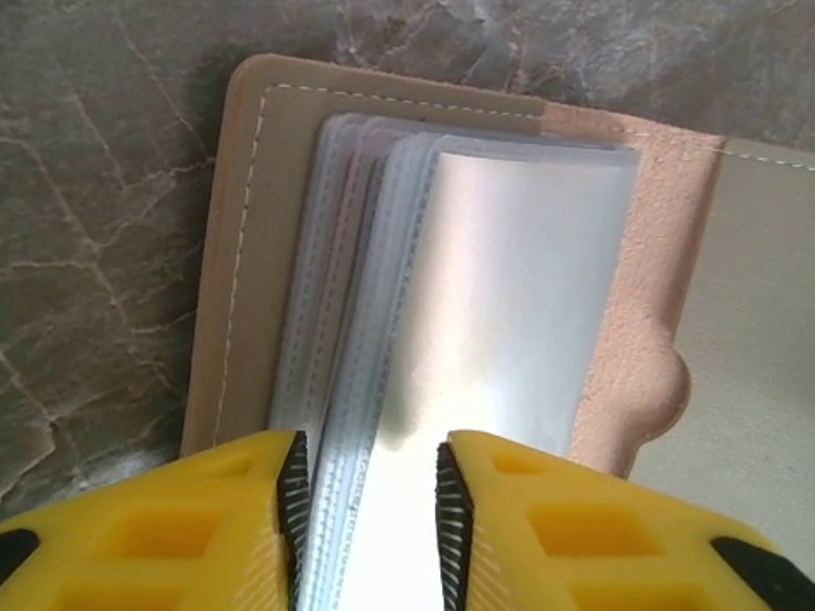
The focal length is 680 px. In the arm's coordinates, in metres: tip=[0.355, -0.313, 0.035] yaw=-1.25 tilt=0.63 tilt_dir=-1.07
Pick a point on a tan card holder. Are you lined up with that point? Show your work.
Tan card holder: pixel (793, 353)
Spot straight below the gripper: (355, 446)
Error right in the picture ≈ 0.089 m
Error up in the picture ≈ -0.008 m (measured parallel to the ground, though from here the point appears above the landing spot)
Picture right, in the arm's axes = (cos(yaw), sin(yaw)) = (cos(-1.25), sin(-1.25)) = (0.315, -0.949)
Picture up, in the arm's axes = (-sin(yaw), cos(yaw)) = (0.949, 0.315)
Move = error right · picture right + error up · picture up = 0.089 · (0.315, -0.949) + (-0.008) · (0.949, 0.315) = (0.020, -0.087) m
New position = tip + move = (0.355, -0.313) + (0.020, -0.087) = (0.375, -0.400) m
Distance to move = √(0.020² + (-0.087)²) = 0.089 m
Lined up (within 0.02 m)? 0.089 ≥ 0.02, so no
